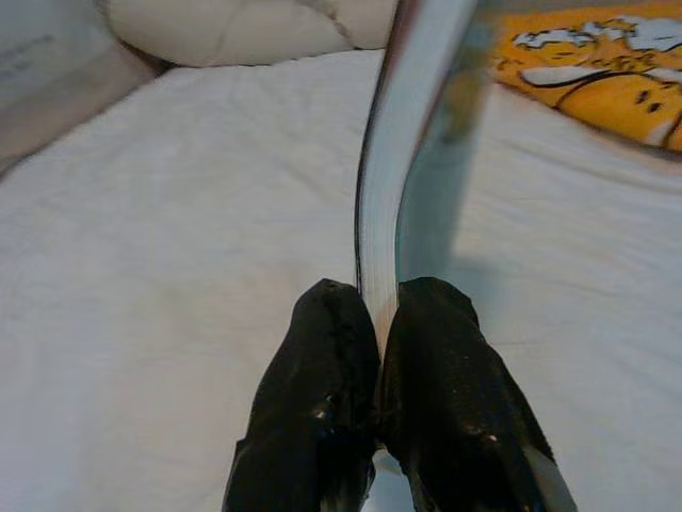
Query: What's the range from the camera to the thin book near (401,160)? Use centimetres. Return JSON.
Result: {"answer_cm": 7.6}
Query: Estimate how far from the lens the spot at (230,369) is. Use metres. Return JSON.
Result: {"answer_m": 0.293}
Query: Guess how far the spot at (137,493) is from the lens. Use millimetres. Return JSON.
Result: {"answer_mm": 234}
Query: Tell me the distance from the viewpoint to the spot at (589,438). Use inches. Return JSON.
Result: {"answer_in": 9.1}
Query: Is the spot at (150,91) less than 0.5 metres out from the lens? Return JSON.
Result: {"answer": false}
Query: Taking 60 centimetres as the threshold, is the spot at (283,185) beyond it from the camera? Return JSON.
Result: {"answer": false}
